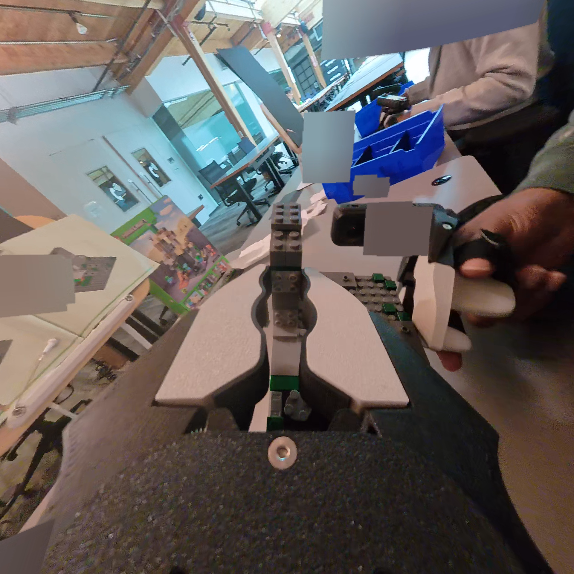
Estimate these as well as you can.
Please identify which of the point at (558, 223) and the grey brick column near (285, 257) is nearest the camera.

grey brick column near (285, 257)

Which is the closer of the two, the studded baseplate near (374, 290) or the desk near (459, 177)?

studded baseplate

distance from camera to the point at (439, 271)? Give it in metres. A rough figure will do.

0.15

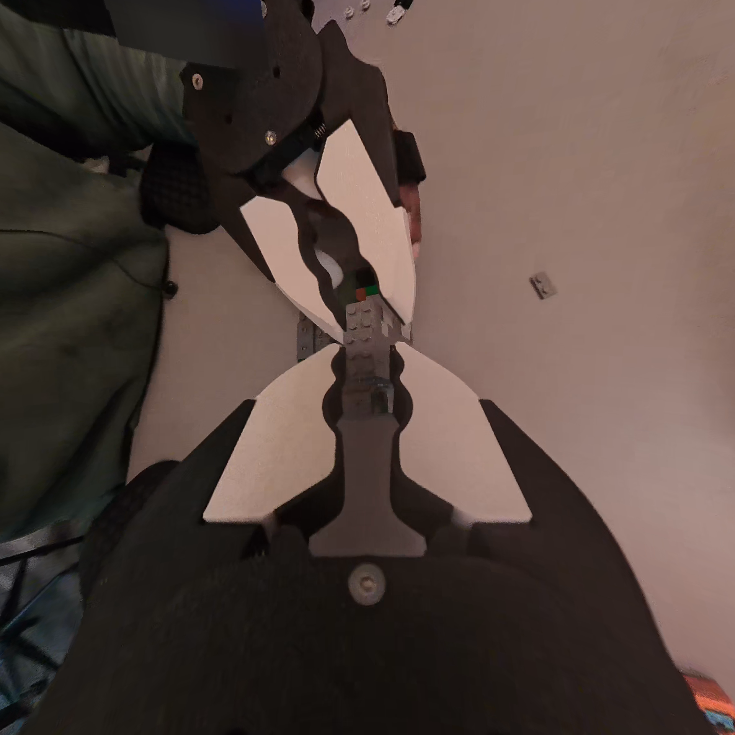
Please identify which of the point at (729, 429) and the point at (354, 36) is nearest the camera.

point at (729, 429)

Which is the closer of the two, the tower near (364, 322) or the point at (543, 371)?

tower near (364, 322)

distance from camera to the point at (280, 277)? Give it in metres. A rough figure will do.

0.17

